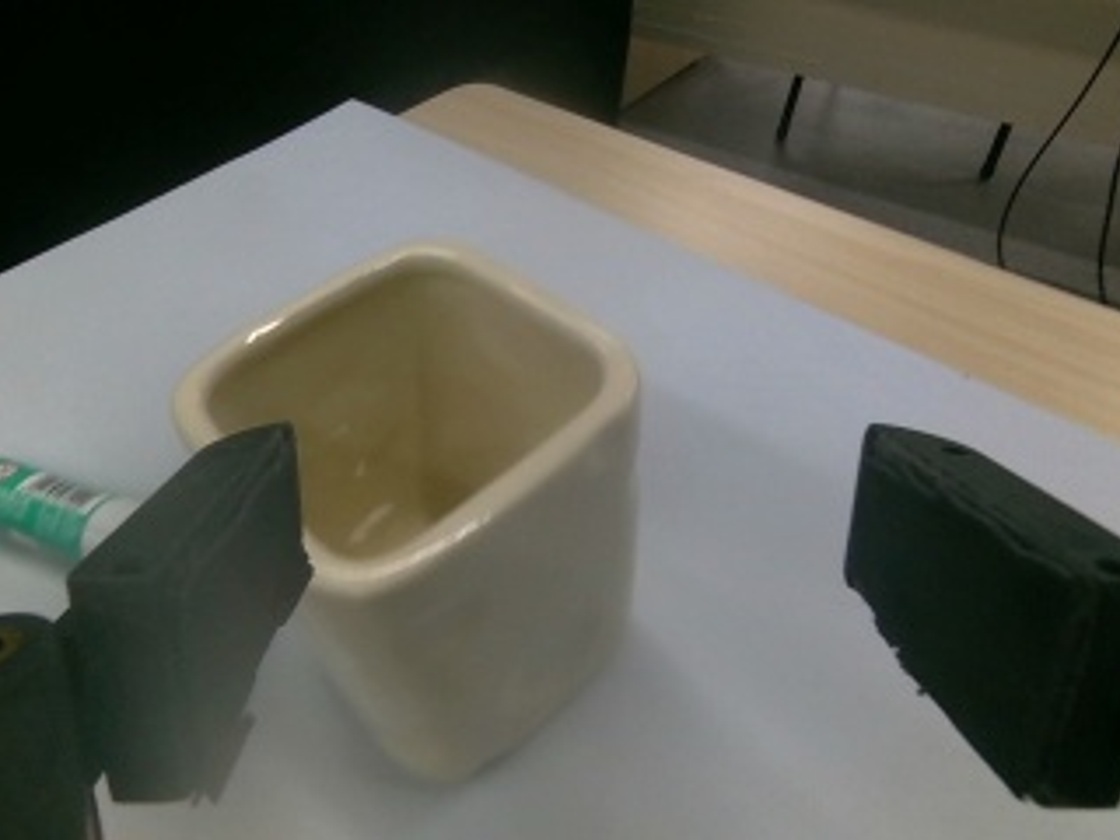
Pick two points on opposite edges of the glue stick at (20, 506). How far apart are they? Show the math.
Physical span ≈ 2.3 cm
Edges: (11, 533), (34, 467)
Span in the image = sqrt((34 - 11)^2 + (533 - 467)^2) = 70 px
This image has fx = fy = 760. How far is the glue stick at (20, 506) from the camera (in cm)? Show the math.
Depth = focal length * physical span / span in the image = 760 * 2.3 / 70 = 25.0 cm
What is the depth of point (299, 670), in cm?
22.8
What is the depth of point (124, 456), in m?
0.296
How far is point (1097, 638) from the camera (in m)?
0.064
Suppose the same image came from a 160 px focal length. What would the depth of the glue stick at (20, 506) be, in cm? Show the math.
Depth = focal length * physical span / span in the image = 160 * 2.3 / 70 = 5.3 cm
